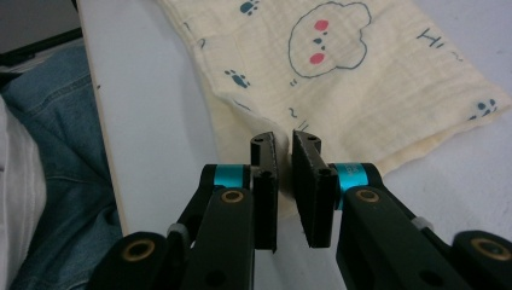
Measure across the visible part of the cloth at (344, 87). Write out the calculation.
True span ~ 16.3 cm
Edges: (203, 87), (498, 87)
Apparent span = 498 - 203 = 295 px
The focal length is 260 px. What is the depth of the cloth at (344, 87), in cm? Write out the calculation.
Distance from the camera = focal length * true span / apparent span = 260 * 16.3 / 295 = 14.4 cm
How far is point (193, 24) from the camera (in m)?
0.187
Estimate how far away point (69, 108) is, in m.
0.290
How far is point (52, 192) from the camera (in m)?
0.242
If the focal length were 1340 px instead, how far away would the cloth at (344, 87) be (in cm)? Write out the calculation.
Distance from the camera = focal length * true span / apparent span = 1340 * 16.3 / 295 = 74.0 cm
